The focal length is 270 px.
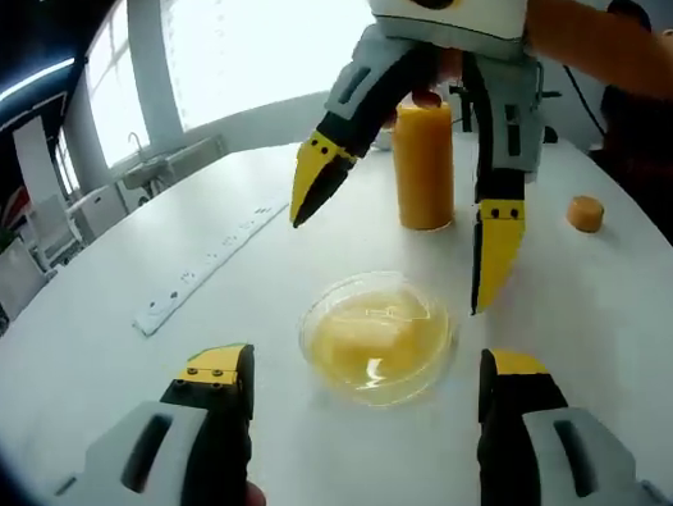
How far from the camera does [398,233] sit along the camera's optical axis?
30.9 centimetres

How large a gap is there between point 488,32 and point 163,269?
45.9 cm

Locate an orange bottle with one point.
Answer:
(424, 167)

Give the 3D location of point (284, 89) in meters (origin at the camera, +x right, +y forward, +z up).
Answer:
(-0.289, 1.218, 0.848)

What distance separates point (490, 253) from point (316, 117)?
1.328 meters

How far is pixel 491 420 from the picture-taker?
6.7cm

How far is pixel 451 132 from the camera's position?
0.241 metres

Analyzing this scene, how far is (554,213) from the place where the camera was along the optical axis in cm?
25.8

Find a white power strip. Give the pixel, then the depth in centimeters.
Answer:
(204, 269), 33.6 centimeters

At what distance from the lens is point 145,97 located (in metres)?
1.622

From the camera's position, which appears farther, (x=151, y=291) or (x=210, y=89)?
(x=210, y=89)

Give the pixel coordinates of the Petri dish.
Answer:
(378, 336)

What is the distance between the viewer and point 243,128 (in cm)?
144.6

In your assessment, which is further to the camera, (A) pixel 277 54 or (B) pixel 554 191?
(A) pixel 277 54

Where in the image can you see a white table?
[607, 323]

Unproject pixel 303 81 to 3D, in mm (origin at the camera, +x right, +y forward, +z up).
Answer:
(-181, 1159, 852)

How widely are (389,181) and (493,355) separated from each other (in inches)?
15.15

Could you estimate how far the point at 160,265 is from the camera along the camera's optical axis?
373 mm

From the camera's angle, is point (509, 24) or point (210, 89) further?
point (210, 89)

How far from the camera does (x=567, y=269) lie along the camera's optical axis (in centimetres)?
19.0

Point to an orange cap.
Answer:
[586, 214]

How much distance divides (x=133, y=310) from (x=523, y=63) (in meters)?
0.473
